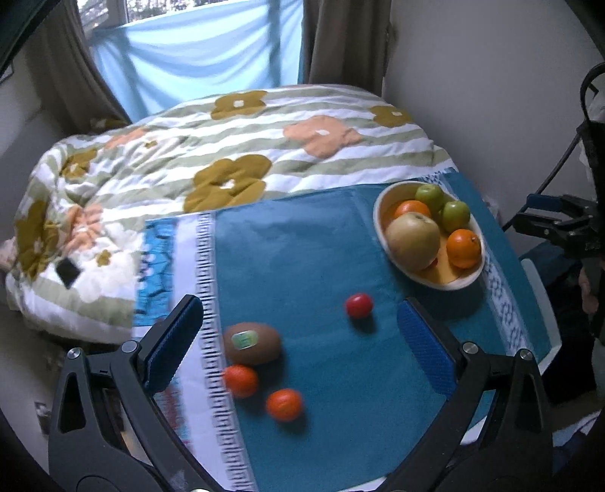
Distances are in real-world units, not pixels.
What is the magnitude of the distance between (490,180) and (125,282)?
52.41 inches

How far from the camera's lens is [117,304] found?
0.421 meters

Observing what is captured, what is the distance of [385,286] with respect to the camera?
292 mm

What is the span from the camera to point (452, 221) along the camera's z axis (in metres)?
0.313

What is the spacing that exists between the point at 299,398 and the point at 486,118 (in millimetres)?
1100

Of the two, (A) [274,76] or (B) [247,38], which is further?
(A) [274,76]

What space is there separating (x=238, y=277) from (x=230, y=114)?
0.888m

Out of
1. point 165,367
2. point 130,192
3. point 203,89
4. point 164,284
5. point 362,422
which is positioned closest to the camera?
point 165,367

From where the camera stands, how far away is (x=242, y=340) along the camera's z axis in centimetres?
21.5

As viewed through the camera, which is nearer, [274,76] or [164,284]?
[164,284]

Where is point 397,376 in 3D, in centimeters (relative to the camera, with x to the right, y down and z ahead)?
(11.5, 17.2, 22.1)

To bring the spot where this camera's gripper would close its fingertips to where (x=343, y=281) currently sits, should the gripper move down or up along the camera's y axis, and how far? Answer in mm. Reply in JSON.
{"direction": "down", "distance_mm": 31}

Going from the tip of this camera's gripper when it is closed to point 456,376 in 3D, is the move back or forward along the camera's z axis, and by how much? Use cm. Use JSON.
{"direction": "back", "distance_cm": 7.8}

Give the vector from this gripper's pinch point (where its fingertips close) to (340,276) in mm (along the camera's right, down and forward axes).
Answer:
(53, 24, 171)

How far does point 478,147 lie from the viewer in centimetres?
74.2

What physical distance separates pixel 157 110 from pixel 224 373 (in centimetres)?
159.7

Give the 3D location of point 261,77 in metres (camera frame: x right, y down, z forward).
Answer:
(-0.258, -0.991, 1.244)

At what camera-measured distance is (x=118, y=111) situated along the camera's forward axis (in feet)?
3.265

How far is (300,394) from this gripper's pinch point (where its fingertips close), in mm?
168

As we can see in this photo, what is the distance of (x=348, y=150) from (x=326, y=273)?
60.7cm

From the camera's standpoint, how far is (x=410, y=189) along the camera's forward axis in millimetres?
368

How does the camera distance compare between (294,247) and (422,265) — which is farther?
(294,247)

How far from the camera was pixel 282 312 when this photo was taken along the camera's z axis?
0.272m

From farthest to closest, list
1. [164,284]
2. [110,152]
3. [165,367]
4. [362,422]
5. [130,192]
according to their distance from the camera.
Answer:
[110,152]
[130,192]
[164,284]
[362,422]
[165,367]

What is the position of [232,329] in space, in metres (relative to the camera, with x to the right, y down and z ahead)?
(-0.074, 0.105, 0.227)

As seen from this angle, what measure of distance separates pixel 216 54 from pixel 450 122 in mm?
1353

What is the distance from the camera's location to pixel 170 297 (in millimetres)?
272
